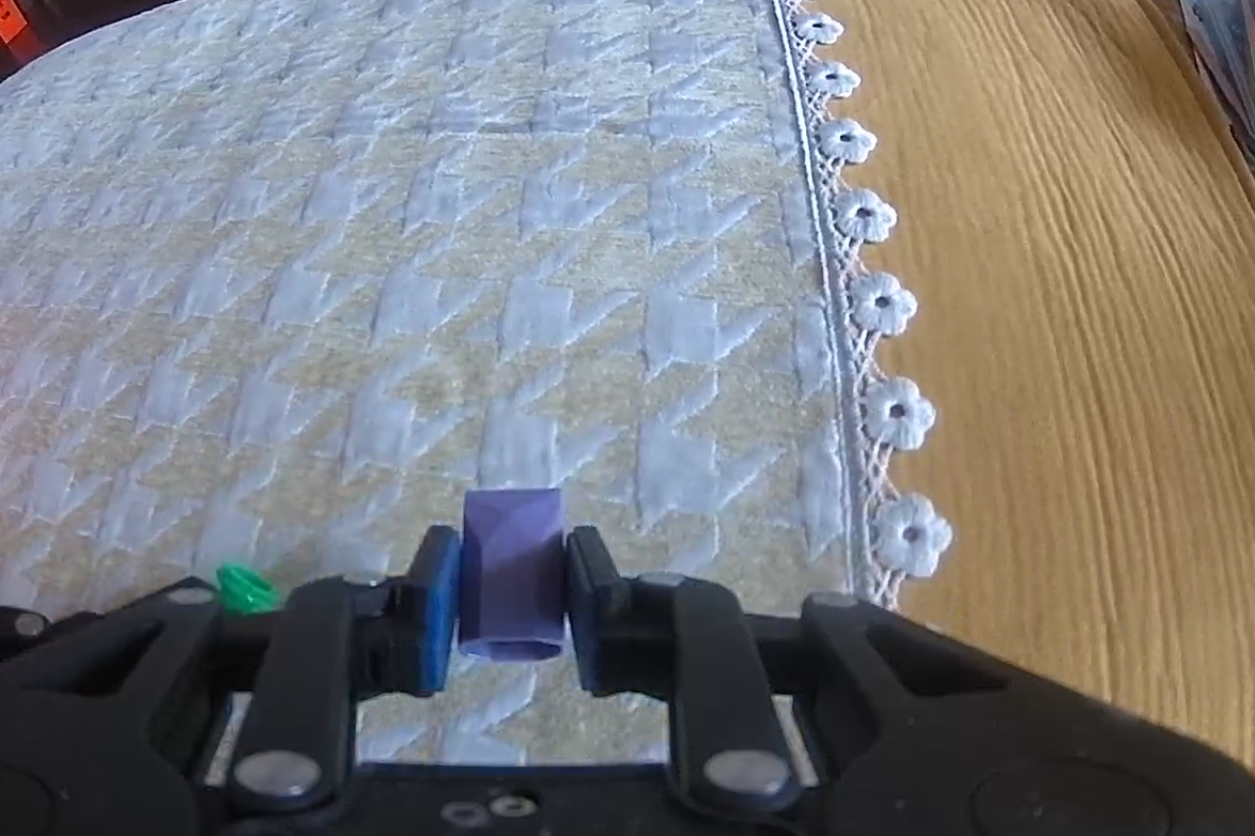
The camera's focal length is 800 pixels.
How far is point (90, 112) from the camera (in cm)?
38.0
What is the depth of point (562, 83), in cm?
29.6
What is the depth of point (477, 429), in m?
0.224
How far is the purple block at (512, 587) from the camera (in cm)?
15.0
